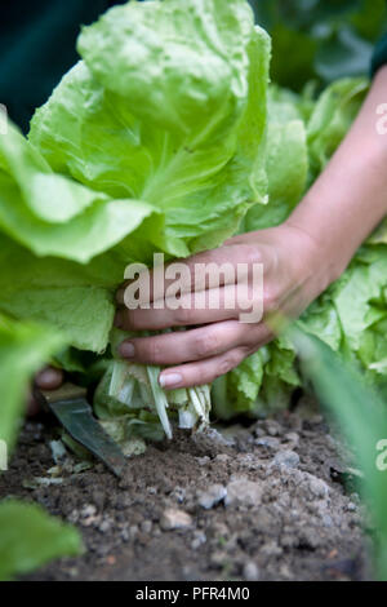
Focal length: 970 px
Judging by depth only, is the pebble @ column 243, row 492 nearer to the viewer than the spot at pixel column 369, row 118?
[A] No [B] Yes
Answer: [B]
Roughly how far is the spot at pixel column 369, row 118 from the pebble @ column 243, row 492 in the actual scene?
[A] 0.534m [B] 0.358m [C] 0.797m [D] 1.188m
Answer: [B]
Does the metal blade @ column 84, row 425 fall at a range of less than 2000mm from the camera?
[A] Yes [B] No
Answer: [A]
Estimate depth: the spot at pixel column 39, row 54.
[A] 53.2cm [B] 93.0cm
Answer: [B]
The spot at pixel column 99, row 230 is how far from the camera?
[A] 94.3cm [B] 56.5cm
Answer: [B]
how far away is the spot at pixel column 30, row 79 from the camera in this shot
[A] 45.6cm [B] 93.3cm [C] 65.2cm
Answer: [B]
